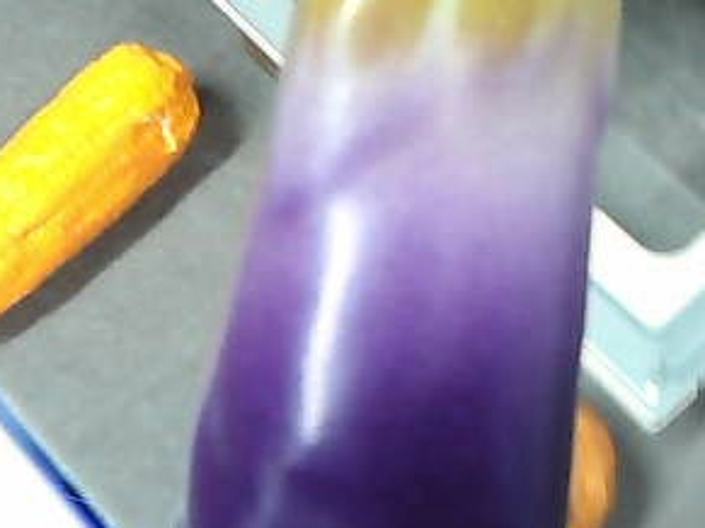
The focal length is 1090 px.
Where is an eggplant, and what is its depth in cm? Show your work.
Position in the image: (398, 376)
Edges: (230, 319), (581, 341)
Span in pixels = sqrt((581 - 230)^2 + (341 - 319)^2) = 352 px
Actual span ≈ 3.4 cm
Depth = focal length * actual span / span in pixels = 1090 * 3.4 / 352 = 10.5 cm
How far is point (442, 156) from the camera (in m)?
0.097
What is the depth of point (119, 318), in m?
0.400
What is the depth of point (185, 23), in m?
0.441
